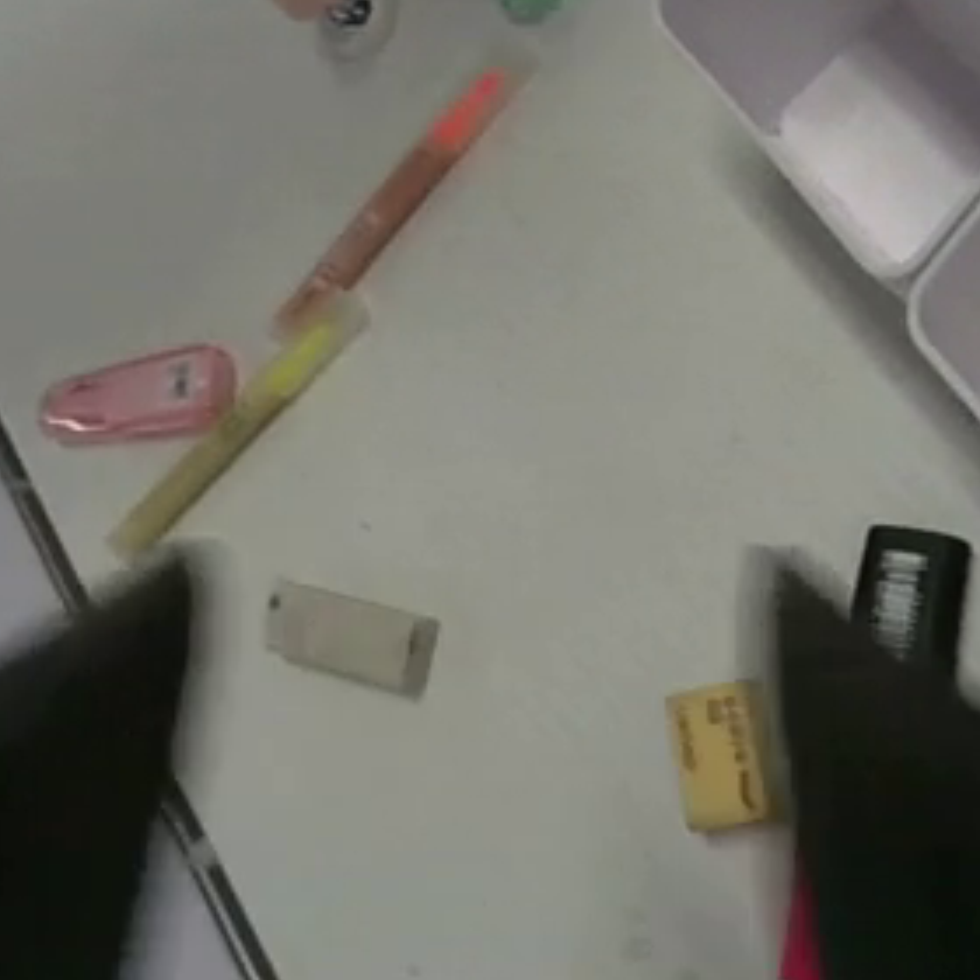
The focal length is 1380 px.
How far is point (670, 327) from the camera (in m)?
0.37
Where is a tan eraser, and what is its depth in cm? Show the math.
Pixel: (722, 754)
Edge pixels: (707, 689), (731, 827)
Size in pixels = sqrt((731 - 707)**2 + (827 - 689)**2) = 140 px
Actual size ~ 3.2 cm
Distance from the camera = focal length * actual size / size in pixels = 1380 * 3.2 / 140 = 31.5 cm
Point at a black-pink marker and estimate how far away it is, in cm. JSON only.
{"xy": [897, 600], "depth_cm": 31.0}
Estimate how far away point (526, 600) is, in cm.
37.4
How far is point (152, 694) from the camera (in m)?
0.13
